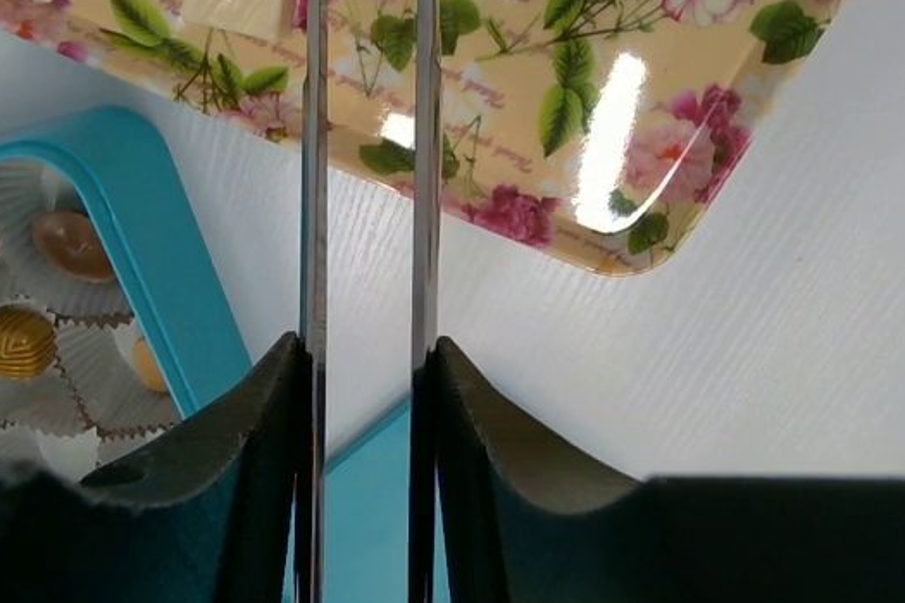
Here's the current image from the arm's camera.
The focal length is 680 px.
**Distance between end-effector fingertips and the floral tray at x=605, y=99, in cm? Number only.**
13.7

